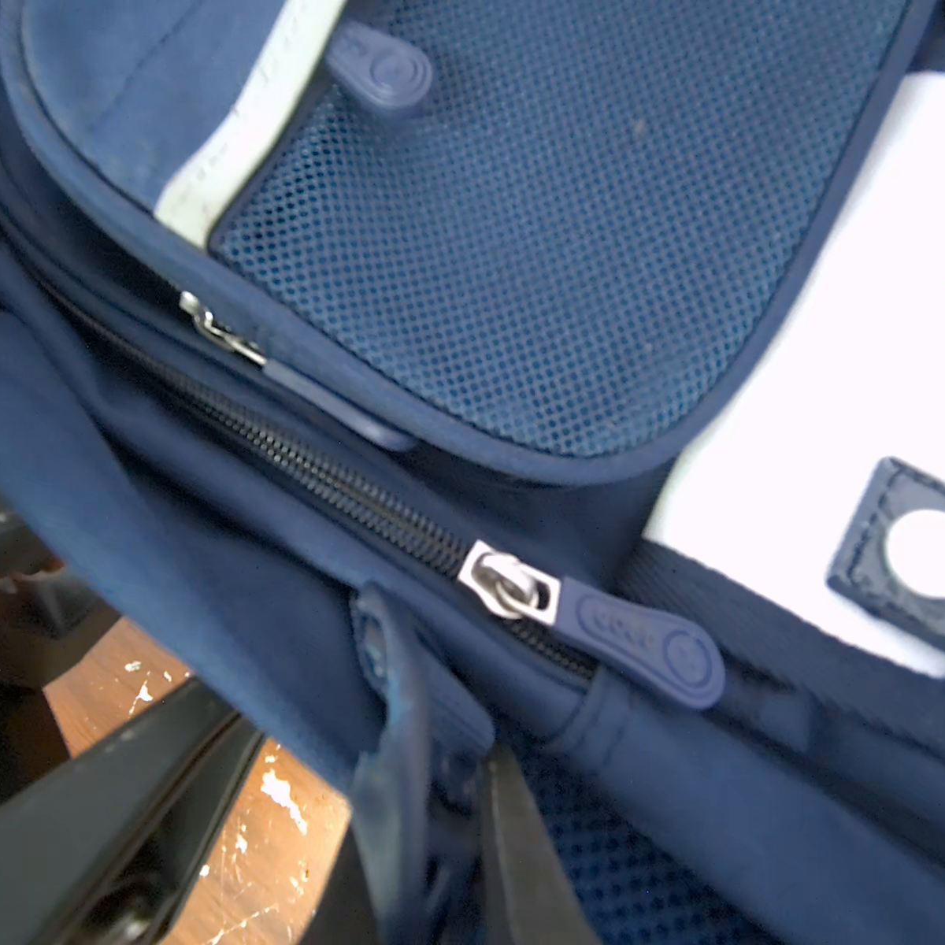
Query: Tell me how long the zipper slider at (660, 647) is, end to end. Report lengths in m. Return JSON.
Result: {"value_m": 0.051}
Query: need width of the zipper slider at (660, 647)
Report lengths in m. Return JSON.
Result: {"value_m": 0.011}
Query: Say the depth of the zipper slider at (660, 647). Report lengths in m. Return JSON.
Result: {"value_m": 0.098}
